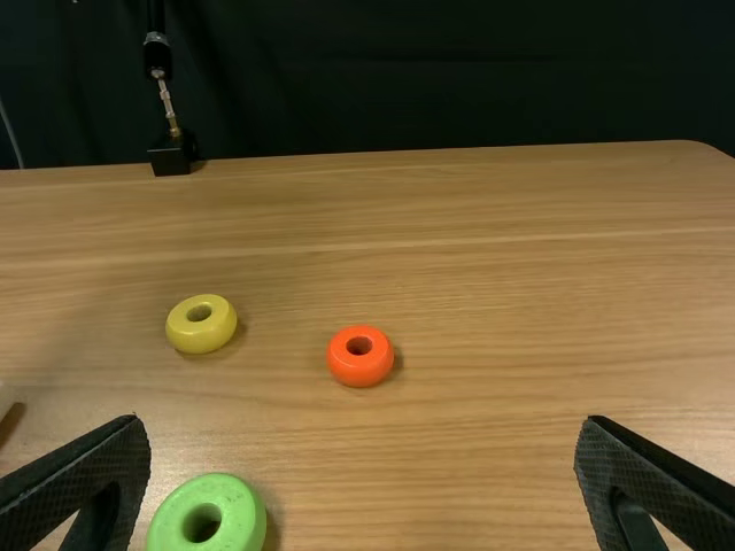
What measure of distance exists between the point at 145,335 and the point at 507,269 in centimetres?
29.4

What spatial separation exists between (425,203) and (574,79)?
326 millimetres

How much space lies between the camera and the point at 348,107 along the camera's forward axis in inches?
25.34

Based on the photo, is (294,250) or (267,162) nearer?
(294,250)

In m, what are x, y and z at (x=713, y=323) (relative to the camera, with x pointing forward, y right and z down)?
(0.319, 0.256, 0.033)

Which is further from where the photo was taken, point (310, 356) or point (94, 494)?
point (310, 356)

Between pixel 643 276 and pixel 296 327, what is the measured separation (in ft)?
0.940

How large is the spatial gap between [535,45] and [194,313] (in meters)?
0.556

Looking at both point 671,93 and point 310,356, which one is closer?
point 310,356

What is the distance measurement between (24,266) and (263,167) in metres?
0.283

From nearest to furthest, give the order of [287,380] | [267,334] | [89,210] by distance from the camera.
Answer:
[287,380], [267,334], [89,210]

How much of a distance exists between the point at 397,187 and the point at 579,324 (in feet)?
0.860

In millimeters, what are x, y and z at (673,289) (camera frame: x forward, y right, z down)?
(350, 248, 10)

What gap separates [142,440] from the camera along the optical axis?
0.095m

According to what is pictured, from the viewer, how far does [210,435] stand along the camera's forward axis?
0.855 feet

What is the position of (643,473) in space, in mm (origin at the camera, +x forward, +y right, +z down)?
(71, 46, 32)

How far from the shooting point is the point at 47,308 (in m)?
0.362

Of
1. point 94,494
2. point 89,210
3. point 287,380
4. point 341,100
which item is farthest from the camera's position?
point 341,100

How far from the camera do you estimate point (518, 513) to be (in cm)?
21.8

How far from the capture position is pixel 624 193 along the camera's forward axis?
482 millimetres

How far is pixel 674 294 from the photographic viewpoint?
13.62 inches

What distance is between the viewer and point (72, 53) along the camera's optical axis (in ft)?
2.035

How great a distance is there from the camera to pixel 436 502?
22.5 cm
